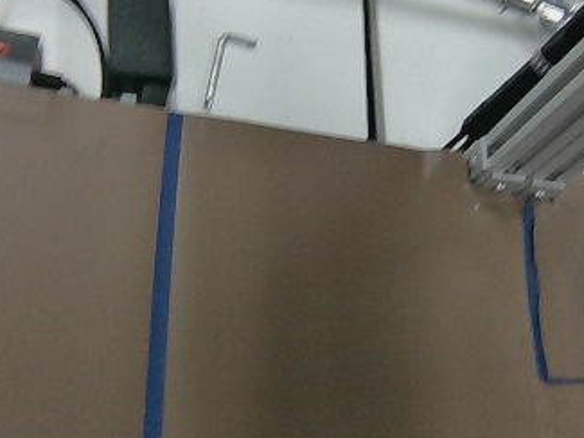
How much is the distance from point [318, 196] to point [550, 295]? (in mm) approx 173 mm
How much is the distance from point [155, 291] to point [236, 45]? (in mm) approx 249 mm
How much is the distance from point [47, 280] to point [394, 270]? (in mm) approx 210 mm
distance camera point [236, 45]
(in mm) Somewhere near 655 mm.
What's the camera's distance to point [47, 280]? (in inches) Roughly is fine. Maybe 18 in.
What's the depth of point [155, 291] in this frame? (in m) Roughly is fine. 0.48 m, roughly.
